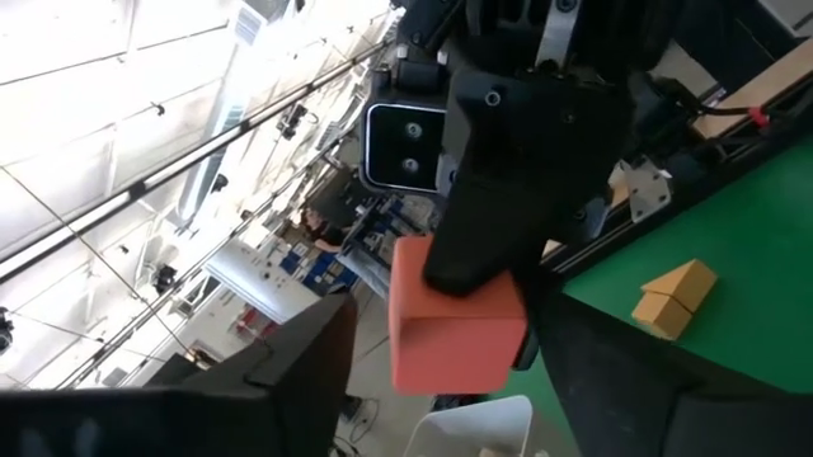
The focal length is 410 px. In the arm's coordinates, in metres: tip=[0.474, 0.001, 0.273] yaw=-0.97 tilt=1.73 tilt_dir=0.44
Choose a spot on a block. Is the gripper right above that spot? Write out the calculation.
Block: at (452, 333)
Going straight down, the gripper lands at: (448, 303)
Offset right in the image ≈ -0.002 m
Offset up in the image ≈ -0.014 m
Image right, in the arm's axes = (cos(yaw), sin(yaw)) = (cos(-0.97), sin(-0.97)) = (0.565, -0.825)
Image up, in the arm's axes = (-sin(yaw), cos(yaw)) = (0.825, 0.565)
Move = offset right × image right + offset up × image up = -0.002 × (0.565, -0.825) + (-0.014) × (0.825, 0.565) = (-0.013, -0.006) m
Goal = tip + move = (0.474, 0.001) + (-0.013, -0.006) = (0.461, -0.005) m
Distance to move = √((-0.013)² + (-0.006)²) = 0.014 m
Lined up (within 0.02 m)? 0.014 < 0.02, so yes
